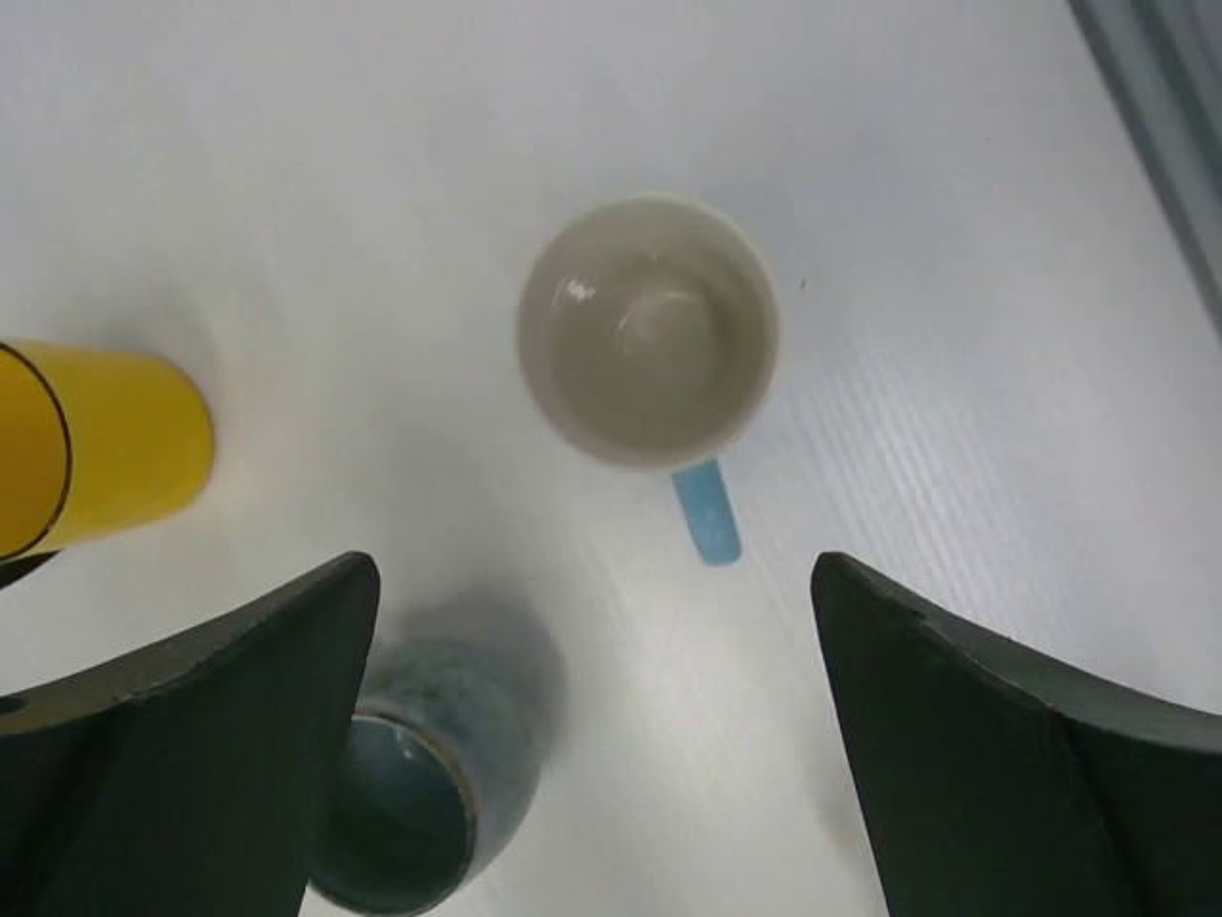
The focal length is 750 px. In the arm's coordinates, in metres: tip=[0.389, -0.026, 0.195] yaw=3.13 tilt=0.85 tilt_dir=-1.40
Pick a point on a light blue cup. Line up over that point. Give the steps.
Light blue cup: pixel (646, 323)
Going straight down, the gripper lands at: (679, 496)
Offset right in the picture ≈ -0.014 m
Offset up in the picture ≈ 0.074 m
Picture right, in the arm's axes = (cos(yaw), sin(yaw)) = (cos(3.13), sin(3.13)) = (-1.000, 0.012)
Picture up, in the arm's axes = (-sin(yaw), cos(yaw)) = (-0.012, -1.000)
Move = offset right · picture right + offset up · picture up = -0.014 · (-1.000, 0.012) + 0.074 · (-0.012, -1.000) = (0.013, -0.074) m
Goal = tip + move = (0.389, -0.026) + (0.013, -0.074) = (0.402, -0.100) m
Length of the move = √(0.013² + (-0.074)²) = 0.075 m
Lined up to begin with (within 0.02 m)? 0.075 ≥ 0.02, so no
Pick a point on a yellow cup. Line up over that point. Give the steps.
Yellow cup: pixel (104, 430)
Going straight down, the gripper lands at: (679, 496)
Offset right in the picture ≈ -0.219 m
Offset up in the picture ≈ 0.026 m
Picture right, in the arm's axes = (cos(yaw), sin(yaw)) = (cos(3.13), sin(3.13)) = (-1.000, 0.012)
Picture up, in the arm's axes = (-sin(yaw), cos(yaw)) = (-0.012, -1.000)
Move = offset right · picture right + offset up · picture up = -0.219 · (-1.000, 0.012) + 0.026 · (-0.012, -1.000) = (0.219, -0.029) m
Goal = tip + move = (0.389, -0.026) + (0.219, -0.029) = (0.608, -0.055) m
Length of the move = √(0.219² + (-0.029)²) = 0.221 m
Lined up to begin with (within 0.02 m)? 0.221 ≥ 0.02, so no
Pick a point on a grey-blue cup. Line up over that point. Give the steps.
Grey-blue cup: pixel (443, 753)
Going straight down, the gripper lands at: (679, 496)
Offset right in the picture ≈ -0.073 m
Offset up in the picture ≈ -0.086 m
Picture right, in the arm's axes = (cos(yaw), sin(yaw)) = (cos(3.13), sin(3.13)) = (-1.000, 0.012)
Picture up, in the arm's axes = (-sin(yaw), cos(yaw)) = (-0.012, -1.000)
Move = offset right · picture right + offset up · picture up = -0.073 · (-1.000, 0.012) + (-0.086) · (-0.012, -1.000) = (0.074, 0.085) m
Goal = tip + move = (0.389, -0.026) + (0.074, 0.085) = (0.463, 0.059) m
Length of the move = √(0.074² + 0.085²) = 0.113 m
Lined up to begin with (within 0.02 m)? 0.113 ≥ 0.02, so no
